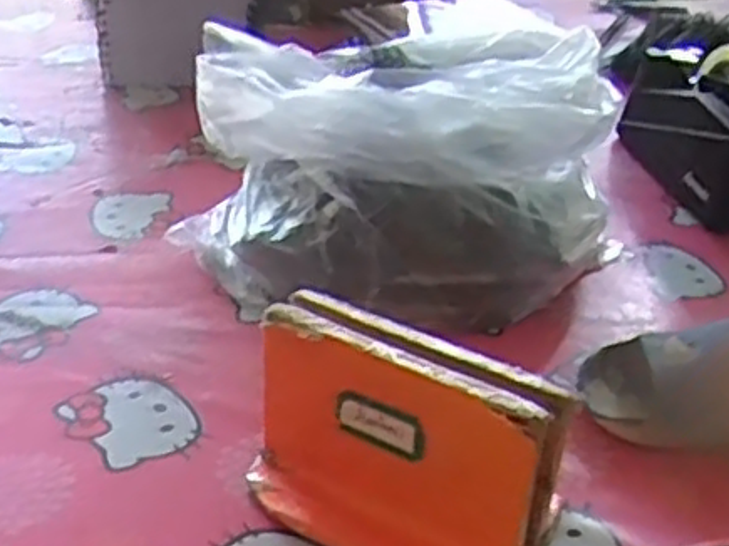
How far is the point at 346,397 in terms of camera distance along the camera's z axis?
0.502 metres

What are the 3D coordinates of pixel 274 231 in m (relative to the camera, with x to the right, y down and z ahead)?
(-0.064, -0.029, 0.693)

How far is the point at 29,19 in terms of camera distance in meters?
1.213

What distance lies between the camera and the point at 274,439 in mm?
545

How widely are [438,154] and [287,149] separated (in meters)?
0.102

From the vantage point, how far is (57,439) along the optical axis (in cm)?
57.6

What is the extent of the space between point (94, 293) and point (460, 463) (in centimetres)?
34.3

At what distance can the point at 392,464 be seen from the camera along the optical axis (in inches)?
19.86

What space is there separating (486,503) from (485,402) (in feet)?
0.185

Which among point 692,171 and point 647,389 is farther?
point 692,171

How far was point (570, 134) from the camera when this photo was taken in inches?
28.40

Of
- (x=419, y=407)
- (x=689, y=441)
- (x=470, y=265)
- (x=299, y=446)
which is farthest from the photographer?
(x=470, y=265)

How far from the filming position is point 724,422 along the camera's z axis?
1.946 feet

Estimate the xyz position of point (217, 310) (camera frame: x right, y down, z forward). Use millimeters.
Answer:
(-107, 27, 702)

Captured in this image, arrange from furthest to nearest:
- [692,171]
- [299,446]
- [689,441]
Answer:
[692,171] → [689,441] → [299,446]

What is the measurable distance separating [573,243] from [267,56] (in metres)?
0.261

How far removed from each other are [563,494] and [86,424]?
0.290m

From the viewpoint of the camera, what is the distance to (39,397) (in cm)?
60.7

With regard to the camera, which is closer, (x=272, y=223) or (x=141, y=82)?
(x=272, y=223)

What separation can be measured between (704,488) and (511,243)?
0.197 metres

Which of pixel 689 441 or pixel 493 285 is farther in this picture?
pixel 493 285

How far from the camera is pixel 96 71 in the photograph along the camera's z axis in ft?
3.457

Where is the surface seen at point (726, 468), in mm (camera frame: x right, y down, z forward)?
(216, 117, 590)
